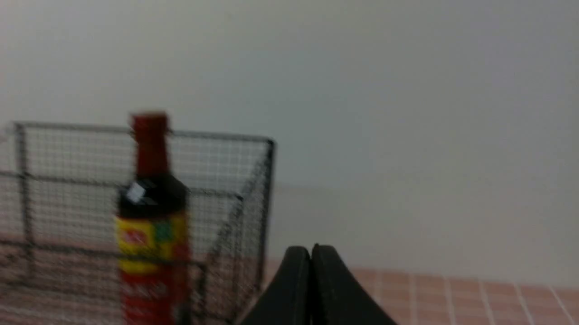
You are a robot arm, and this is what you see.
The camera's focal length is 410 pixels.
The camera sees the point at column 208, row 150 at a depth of 61.1 centimetres.
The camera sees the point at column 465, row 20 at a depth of 51.7 centimetres.
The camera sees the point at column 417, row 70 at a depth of 54.3 centimetres.
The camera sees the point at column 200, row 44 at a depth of 58.3 centimetres.
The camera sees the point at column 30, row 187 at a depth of 66.1 centimetres.
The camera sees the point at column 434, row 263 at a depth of 61.4 centimetres.
